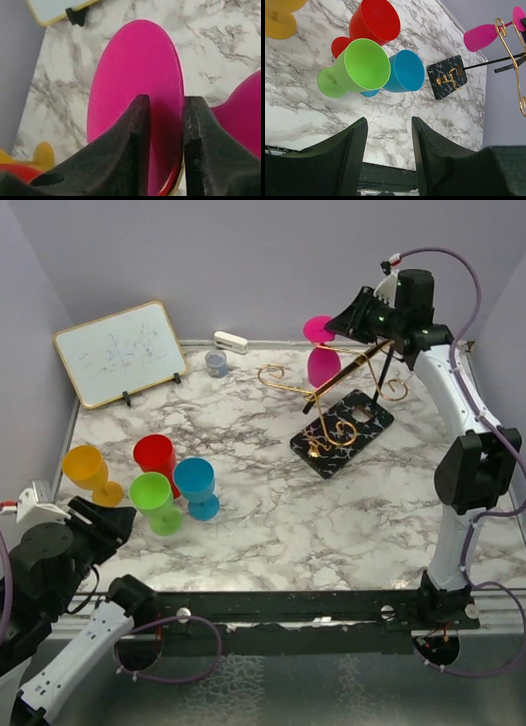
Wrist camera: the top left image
### What distance separates the spot at pixel column 9, row 95 from the camera?
85 cm

### Estimate depth: the spot at pixel column 112, row 71.
18 cm

### quick q: the spot at pixel column 118, row 160 farther from cam than the spot at pixel column 34, row 151? True or false?
False

### Depth to the spot at pixel column 53, row 157, please.
73 cm

### Can you tell how far the spot at pixel column 136, row 75 is from the camera?
16 cm

### Work out how far the spot at pixel column 107, row 79 is from the camera's viewpoint.
18 cm

### For the log: distance between the spot at pixel column 118, row 160 and the spot at pixel column 136, row 75?
8 cm

